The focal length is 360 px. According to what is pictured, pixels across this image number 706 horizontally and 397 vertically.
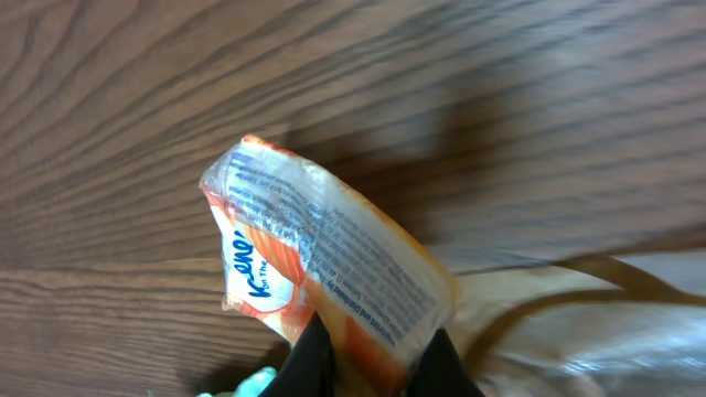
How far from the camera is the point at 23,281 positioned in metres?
0.217

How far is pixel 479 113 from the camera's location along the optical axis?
0.113 m

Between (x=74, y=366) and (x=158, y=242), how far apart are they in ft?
0.417

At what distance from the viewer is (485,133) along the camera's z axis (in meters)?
0.114

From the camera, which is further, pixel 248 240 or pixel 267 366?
pixel 267 366

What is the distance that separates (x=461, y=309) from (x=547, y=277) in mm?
31

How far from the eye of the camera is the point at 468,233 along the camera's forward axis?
12.3 centimetres

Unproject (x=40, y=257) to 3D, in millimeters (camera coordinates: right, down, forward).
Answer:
(-182, 34, 205)

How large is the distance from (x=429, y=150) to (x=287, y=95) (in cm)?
5.6

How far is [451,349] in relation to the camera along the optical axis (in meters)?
0.065

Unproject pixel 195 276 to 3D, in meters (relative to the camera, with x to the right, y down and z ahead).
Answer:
(-0.075, 0.036, 0.169)

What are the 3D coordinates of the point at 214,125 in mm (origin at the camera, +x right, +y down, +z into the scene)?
(-57, -30, 145)

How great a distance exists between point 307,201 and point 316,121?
5.8cm

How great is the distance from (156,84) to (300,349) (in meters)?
0.134

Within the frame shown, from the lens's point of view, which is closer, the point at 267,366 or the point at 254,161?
the point at 254,161

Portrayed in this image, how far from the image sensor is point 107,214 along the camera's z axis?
0.178 m

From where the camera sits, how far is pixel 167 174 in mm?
160

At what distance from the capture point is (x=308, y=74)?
12.7cm

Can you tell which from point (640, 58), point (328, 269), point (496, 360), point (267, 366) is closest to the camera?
point (328, 269)

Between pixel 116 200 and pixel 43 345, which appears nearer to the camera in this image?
pixel 116 200

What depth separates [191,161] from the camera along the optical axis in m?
0.153

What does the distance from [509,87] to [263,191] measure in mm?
79

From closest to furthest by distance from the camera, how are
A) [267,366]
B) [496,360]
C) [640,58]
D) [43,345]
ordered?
[640,58]
[496,360]
[267,366]
[43,345]
